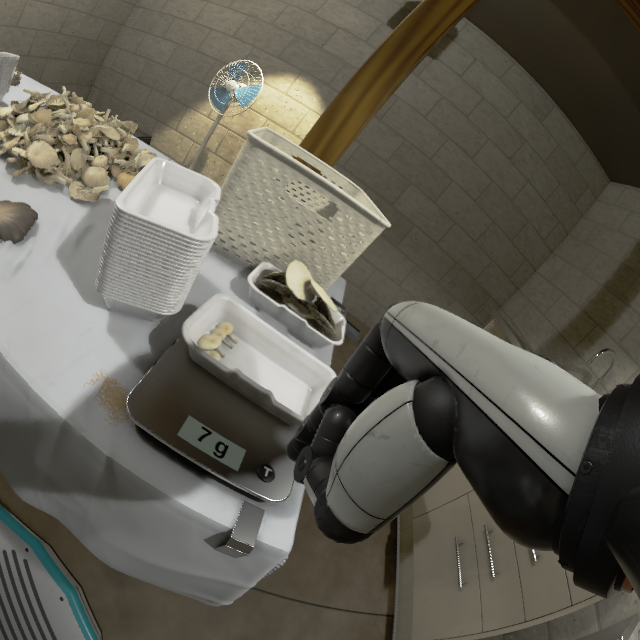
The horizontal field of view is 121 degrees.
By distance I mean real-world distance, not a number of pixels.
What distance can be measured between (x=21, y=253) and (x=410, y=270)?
91.33 inches

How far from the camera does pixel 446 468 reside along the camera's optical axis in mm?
93

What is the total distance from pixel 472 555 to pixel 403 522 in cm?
49.5

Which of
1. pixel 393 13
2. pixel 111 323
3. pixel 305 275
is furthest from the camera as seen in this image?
pixel 393 13

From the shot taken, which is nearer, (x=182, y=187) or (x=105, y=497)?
(x=105, y=497)

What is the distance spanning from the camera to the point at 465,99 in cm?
156.9

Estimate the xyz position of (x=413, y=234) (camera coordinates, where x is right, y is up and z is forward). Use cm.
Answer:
(69.7, 63.7, 213.0)

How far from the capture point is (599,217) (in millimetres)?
1570

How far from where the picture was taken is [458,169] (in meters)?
1.836

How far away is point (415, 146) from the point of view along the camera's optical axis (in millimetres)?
1817

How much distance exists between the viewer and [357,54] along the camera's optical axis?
5.036 ft

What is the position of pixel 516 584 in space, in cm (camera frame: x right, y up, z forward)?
(58.3, -78.5, 51.6)

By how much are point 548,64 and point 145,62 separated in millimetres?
3110

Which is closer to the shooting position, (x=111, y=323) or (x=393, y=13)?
(x=111, y=323)

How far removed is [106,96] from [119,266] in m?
3.149

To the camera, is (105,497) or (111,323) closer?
(105,497)

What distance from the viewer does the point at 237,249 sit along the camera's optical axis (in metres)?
0.490

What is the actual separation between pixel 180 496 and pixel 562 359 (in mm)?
2028

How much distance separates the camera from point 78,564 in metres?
0.428

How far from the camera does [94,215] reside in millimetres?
351

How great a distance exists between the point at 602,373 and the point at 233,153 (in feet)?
9.284

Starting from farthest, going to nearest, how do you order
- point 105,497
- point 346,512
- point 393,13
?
point 393,13 → point 105,497 → point 346,512

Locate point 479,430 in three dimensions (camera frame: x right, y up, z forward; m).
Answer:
(0.046, -0.032, 0.076)
